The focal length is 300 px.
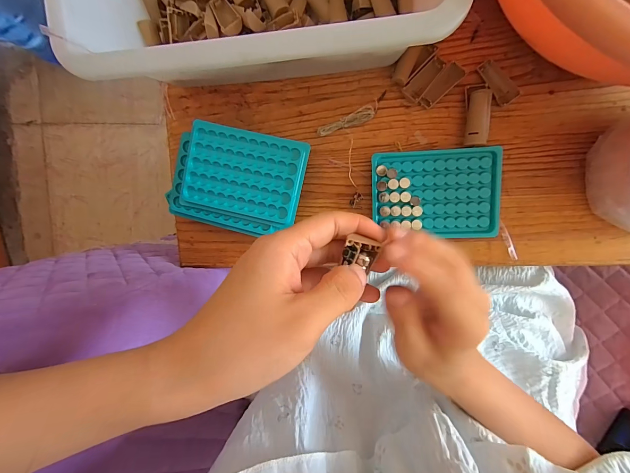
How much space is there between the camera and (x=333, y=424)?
0.800 feet

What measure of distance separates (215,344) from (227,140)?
0.801 feet

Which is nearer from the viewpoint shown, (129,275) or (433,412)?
(433,412)

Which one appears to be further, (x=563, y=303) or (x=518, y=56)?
(x=563, y=303)

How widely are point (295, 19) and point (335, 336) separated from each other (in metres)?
0.311

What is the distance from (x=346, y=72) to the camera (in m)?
0.328

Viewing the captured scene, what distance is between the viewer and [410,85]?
1.034 feet

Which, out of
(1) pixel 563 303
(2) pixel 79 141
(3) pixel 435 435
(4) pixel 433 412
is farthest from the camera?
(2) pixel 79 141

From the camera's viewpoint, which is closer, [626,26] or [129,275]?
[626,26]

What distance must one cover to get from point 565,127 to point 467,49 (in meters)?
0.130

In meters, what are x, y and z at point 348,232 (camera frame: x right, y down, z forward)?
(0.019, -0.002, 0.165)

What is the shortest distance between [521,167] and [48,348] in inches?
17.21

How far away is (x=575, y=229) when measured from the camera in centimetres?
31.9

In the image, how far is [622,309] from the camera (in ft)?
1.323

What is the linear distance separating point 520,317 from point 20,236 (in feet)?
4.604

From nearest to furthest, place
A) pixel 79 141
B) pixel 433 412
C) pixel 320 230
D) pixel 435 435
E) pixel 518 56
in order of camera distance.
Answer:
pixel 320 230 → pixel 435 435 → pixel 433 412 → pixel 518 56 → pixel 79 141

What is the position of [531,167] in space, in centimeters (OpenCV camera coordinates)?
(23.1, -7.3, 31.7)

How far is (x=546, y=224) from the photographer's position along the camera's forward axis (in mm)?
323

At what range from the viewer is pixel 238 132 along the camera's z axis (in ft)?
1.035

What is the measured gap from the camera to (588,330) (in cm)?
41.5

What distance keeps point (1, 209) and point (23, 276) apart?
3.355 feet

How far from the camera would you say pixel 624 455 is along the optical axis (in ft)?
0.757

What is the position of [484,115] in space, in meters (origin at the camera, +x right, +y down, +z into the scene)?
(0.170, -0.122, 0.298)
